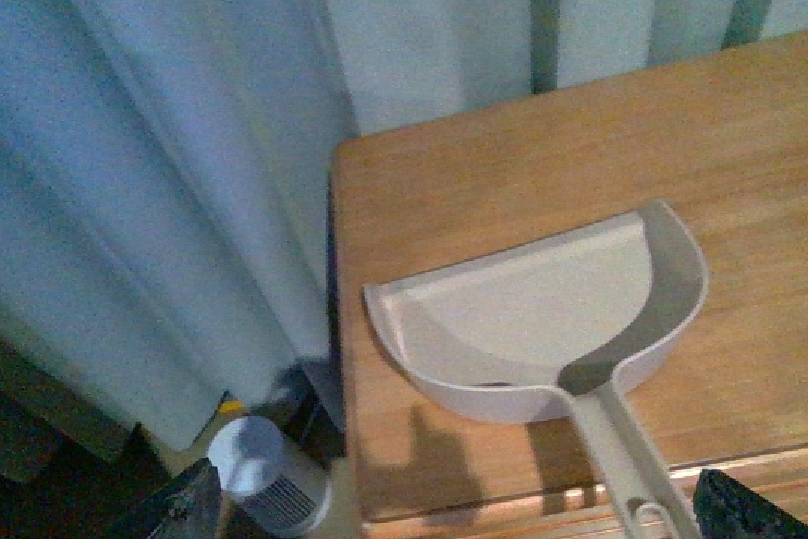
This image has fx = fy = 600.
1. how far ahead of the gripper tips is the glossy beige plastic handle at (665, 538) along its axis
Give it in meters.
The glossy beige plastic handle at (665, 538): 0.120 meters.
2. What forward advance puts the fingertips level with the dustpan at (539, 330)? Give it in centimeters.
30.3 centimeters more.
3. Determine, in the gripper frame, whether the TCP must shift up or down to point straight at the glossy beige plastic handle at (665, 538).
You'd move down.
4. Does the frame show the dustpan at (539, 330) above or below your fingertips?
The dustpan at (539, 330) appears above the fingertips in the frame.
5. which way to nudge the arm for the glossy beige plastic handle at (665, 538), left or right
Right.
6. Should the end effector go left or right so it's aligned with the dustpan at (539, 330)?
Right, no doubt.
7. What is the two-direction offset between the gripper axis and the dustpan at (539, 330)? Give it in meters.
Move 0.089 meters to the right and 0.126 meters down.
